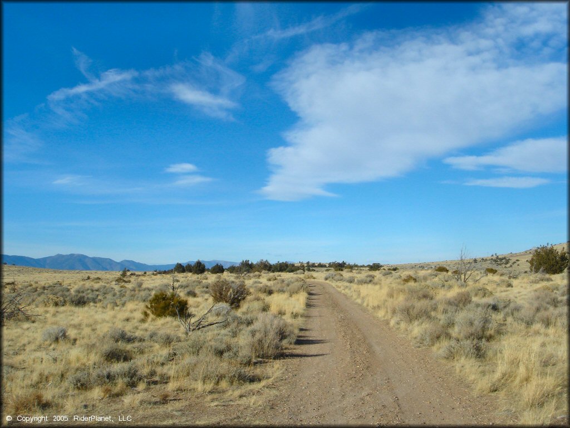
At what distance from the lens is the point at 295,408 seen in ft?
22.3

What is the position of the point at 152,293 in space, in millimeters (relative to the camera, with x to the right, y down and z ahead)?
(-10630, 6396, 27828)

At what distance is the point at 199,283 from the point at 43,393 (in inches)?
1210

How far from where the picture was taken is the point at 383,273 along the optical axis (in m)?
50.0

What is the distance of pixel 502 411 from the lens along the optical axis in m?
6.41

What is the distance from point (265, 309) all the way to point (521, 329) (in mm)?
11734

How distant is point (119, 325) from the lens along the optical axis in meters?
16.3

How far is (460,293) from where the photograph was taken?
59.9 feet

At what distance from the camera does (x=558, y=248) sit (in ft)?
147

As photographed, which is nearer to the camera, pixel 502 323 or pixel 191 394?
pixel 191 394

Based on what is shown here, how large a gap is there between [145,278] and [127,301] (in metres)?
31.9

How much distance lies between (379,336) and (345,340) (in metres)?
1.54

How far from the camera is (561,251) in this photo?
37.0 meters

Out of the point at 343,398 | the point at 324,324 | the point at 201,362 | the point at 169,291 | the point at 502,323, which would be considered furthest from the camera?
the point at 169,291

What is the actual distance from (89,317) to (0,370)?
16413 millimetres

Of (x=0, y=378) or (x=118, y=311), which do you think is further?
(x=118, y=311)

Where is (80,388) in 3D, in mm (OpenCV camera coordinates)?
(-4682, 4005, 7977)

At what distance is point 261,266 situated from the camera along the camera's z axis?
7969 cm

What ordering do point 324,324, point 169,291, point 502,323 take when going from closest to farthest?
point 502,323 → point 324,324 → point 169,291

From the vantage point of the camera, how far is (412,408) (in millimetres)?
6684

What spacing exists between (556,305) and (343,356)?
1111 cm

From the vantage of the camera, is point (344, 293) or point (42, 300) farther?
point (344, 293)

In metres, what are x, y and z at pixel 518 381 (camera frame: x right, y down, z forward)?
(5.02, 3.59, 7.46)
